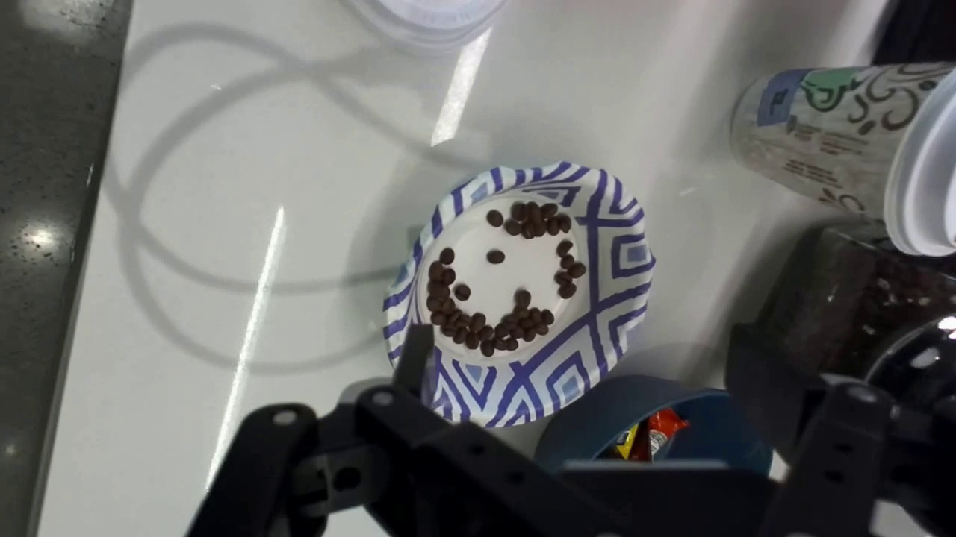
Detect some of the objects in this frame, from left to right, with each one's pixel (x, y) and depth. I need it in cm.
patterned paper plate: [587, 338], 32.6 cm
clear coffee bean container: [844, 292], 34.3 cm
white plastic lid: [919, 206], 23.8 cm

